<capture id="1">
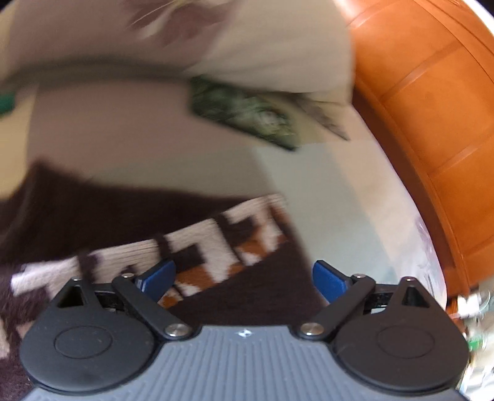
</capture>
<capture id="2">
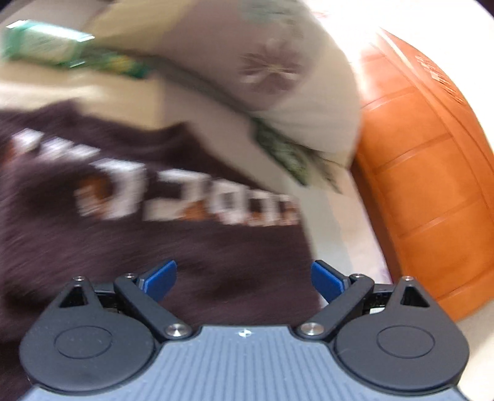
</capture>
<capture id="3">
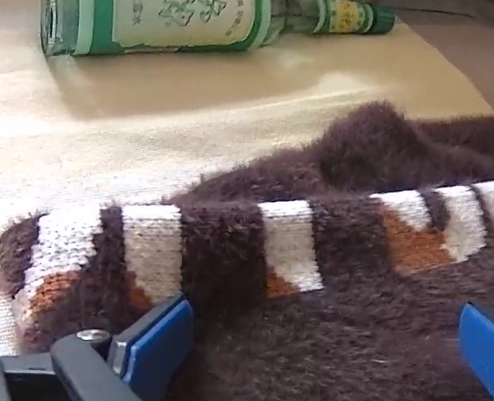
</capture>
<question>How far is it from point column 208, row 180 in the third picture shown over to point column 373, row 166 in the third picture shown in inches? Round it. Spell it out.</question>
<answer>three inches</answer>
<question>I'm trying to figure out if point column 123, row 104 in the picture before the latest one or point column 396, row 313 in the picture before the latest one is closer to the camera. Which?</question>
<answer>point column 396, row 313 in the picture before the latest one</answer>
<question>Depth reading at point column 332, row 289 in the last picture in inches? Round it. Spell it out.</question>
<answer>seven inches</answer>
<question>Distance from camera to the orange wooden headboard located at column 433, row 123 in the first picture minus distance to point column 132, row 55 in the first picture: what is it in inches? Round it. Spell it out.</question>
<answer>nine inches</answer>
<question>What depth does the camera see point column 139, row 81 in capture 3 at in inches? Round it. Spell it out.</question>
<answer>ten inches</answer>
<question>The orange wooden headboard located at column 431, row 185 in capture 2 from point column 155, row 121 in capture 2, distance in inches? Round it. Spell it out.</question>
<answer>thirty-two inches</answer>
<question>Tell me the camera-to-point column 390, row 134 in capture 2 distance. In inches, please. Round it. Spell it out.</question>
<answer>twenty-eight inches</answer>
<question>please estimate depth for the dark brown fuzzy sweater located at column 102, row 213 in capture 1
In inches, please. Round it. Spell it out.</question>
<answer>five inches</answer>
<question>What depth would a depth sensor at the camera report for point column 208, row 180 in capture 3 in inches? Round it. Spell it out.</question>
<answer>eight inches</answer>
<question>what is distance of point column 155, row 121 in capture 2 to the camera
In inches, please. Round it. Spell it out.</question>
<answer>ten inches</answer>
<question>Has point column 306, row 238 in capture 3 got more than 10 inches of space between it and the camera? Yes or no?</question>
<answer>no</answer>
